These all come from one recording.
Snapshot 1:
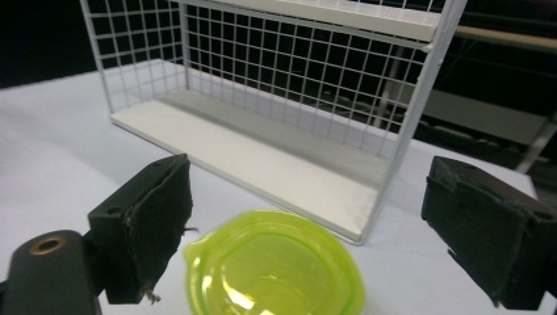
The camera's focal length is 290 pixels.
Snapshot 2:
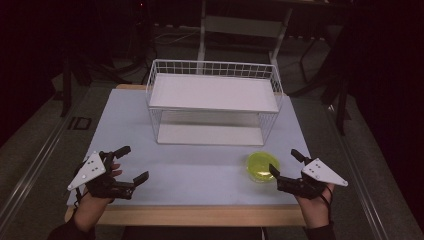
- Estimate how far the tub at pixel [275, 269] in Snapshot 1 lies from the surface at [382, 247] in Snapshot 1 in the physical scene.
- 14.3 centimeters
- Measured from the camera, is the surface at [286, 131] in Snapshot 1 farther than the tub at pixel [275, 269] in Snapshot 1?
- yes
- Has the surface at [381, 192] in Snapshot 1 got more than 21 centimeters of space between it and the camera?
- yes
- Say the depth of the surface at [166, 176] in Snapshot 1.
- 8.0 centimeters
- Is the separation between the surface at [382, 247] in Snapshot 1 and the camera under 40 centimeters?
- yes
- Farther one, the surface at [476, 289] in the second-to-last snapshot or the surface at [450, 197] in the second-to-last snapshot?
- the surface at [476, 289] in the second-to-last snapshot
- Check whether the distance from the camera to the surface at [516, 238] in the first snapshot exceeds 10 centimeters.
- no
